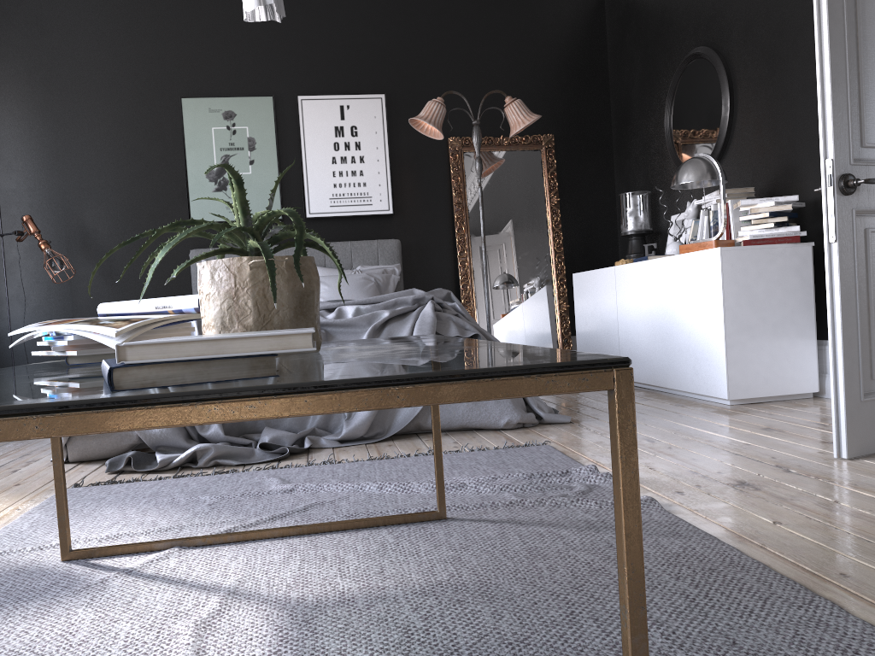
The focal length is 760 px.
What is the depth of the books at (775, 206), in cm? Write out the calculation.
Edge pixels: (739, 209), (805, 203)
Real size ≈ 37.8 cm
Size in the image = √((805 - 739)² + (209 - 203)²) = 66 px
Depth = focal length · real size / size in the image = 760 · 37.8 / 66 = 435.3 cm
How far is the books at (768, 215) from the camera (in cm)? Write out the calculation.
Edge pixels: (739, 218), (796, 213)
Real size ≈ 33.1 cm
Size in the image = √((796 - 739)² + (218 - 213)²) = 57 px
Depth = focal length · real size / size in the image = 760 · 33.1 / 57 = 441.3 cm
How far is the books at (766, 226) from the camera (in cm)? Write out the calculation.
Edge pixels: (741, 226), (799, 225)
Real size ≈ 33.6 cm
Size in the image = √((799 - 741)² + (226 - 225)²) = 58 px
Depth = focal length · real size / size in the image = 760 · 33.6 / 58 = 440.3 cm
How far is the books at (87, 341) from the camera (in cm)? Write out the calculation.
Edge pixels: (37, 341), (194, 333)
Real size ≈ 35.7 cm
Size in the image = √((194 - 37)² + (341 - 333)²) = 157 px
Depth = focal length · real size / size in the image = 760 · 35.7 / 157 = 172.8 cm
